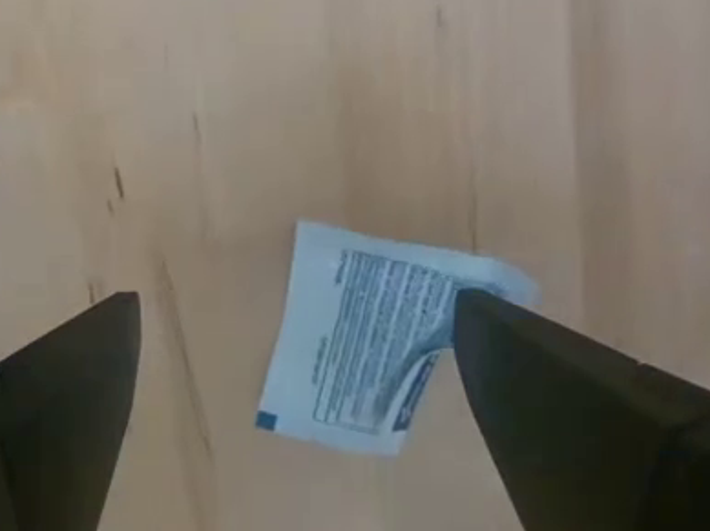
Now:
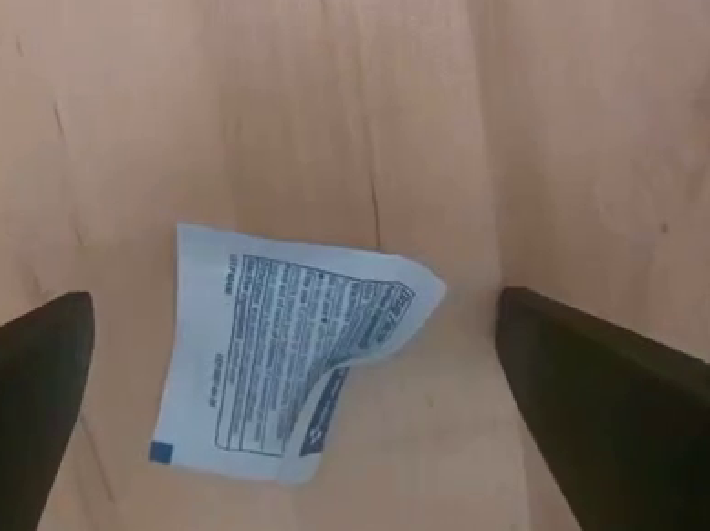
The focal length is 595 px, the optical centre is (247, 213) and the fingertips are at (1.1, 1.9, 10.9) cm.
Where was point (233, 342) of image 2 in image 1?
[338, 326]
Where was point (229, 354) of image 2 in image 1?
[333, 337]
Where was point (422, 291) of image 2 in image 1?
[516, 291]
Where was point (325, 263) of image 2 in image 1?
[428, 262]
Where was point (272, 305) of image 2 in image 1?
[378, 295]
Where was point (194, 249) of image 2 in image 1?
[310, 243]
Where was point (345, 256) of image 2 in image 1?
[446, 256]
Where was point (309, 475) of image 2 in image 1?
[397, 449]
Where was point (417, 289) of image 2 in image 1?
[511, 289]
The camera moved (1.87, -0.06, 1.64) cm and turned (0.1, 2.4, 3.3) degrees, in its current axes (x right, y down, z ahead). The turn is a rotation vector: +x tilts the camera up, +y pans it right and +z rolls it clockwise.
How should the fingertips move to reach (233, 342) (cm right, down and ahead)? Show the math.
In image 1: (338, 326)
Lens distortion: small
Without the rotation = (338, 326) rotated by (-0.1, -2.4, -3.3) degrees = (319, 322)
Shift in x = 319 - 233 = 86 px
Pixels from centre = 319 - 247 = 72 px
Depth = (focal length · move right - pixels from centre · move ahead) / shift = (595 · 1.87 - 72 · 1.64) / 86 = (1112.65 - 118.08) / 86 = 994.57 / 86 = 11.6 cm
Right of the camera = (x - centre x) · depth / focal length = (233 - 247) · 11.6 / 595 = -0.3 cm
Down from the camera = (y - centre y) · depth / focal length = (342 - 213) · 11.6 / 595 = 2.5 cm
From the fingertips = (right, down, depth) - fingertips = (-0.3, 2.5, 11.6) - (1.1, 1.9, 10.9) = (-1.4, 0.6, 0.7) cm
Is that point where the fingertips would close? yes
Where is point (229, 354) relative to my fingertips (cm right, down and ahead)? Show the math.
In image 1: (333, 337)
Lens distortion: small
Without the rotation = (333, 337) rotated by (-0.1, -2.4, -3.3) degrees = (315, 333)
Shift in x = 315 - 229 = 86 px
Pixels from centre = 315 - 247 = 68 px
Depth = (focal length · move right - pixels from centre · move ahead) / shift = (595 · 1.87 - 68 · 1.64) / 86 = (1112.65 - 111.52) / 86 = 1001.13 / 86 = 11.6 cm
Right of the camera = (x - centre x) · depth / focal length = (229 - 247) · 11.6 / 595 = -0.4 cm
Down from the camera = (y - centre y) · depth / focal length = (354 - 213) · 11.6 / 595 = 2.7 cm
From the fingertips = (right, down, depth) - fingertips = (-0.4, 2.7, 11.6) - (1.1, 1.9, 10.9) = (-1.5, 0.8, 0.7) cm
Is that point where the fingertips would close? maybe
